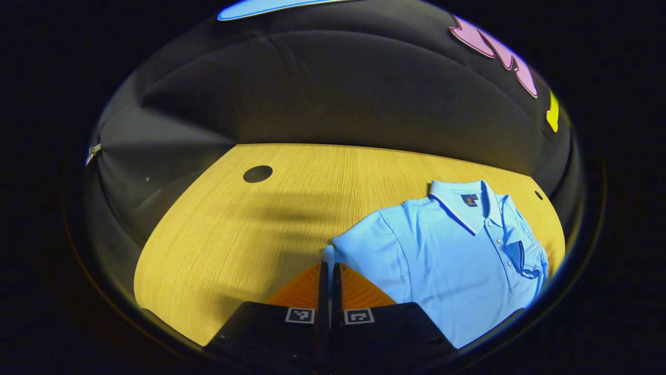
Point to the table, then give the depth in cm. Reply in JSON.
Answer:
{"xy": [218, 229], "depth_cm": 16.3}

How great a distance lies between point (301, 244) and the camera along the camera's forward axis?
0.170 m

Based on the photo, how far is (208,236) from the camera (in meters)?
0.152

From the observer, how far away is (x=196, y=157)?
0.309 metres

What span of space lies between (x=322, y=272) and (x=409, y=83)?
0.312 metres

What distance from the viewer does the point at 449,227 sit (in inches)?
7.28

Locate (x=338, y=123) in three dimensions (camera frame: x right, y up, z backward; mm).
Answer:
(12, 145, -291)

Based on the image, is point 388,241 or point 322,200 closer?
point 388,241

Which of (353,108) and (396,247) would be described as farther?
(353,108)

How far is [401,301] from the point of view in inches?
4.37

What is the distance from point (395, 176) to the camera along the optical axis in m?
0.273

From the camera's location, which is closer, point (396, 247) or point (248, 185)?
point (396, 247)

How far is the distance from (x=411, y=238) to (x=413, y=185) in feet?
0.389

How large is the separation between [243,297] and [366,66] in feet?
1.194

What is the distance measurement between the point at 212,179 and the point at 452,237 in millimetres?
389

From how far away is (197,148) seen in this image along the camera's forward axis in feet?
0.984

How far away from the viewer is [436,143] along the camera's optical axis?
301 millimetres

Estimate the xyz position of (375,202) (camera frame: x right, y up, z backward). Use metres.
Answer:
(0.060, -0.018, -0.227)
